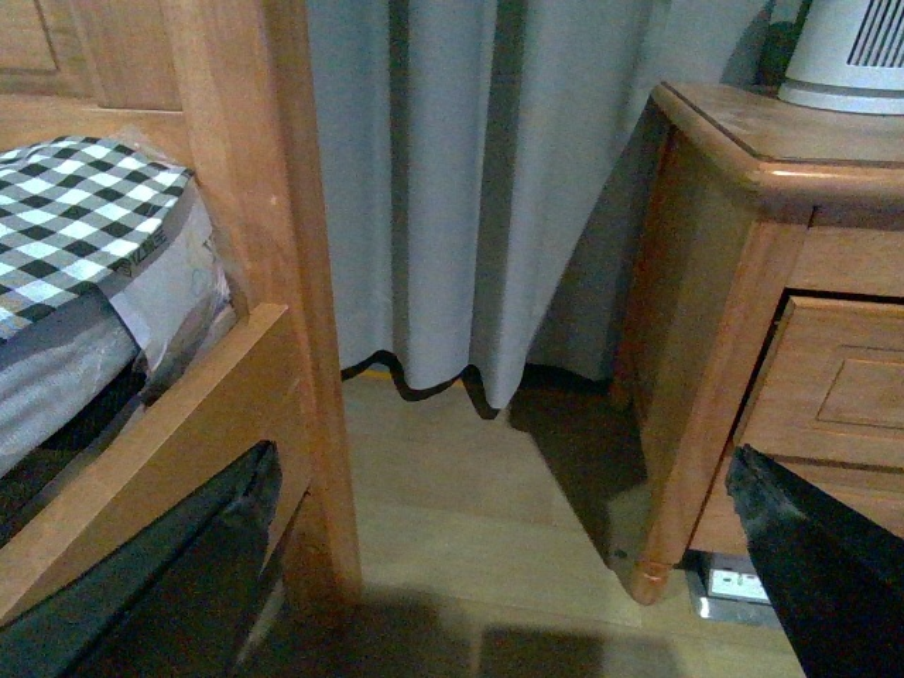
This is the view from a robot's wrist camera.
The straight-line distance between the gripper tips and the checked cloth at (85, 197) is 29.5 centimeters.
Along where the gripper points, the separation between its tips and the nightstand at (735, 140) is 34.0 centimeters.
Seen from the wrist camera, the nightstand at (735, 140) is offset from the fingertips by 19.3 centimeters to the right.
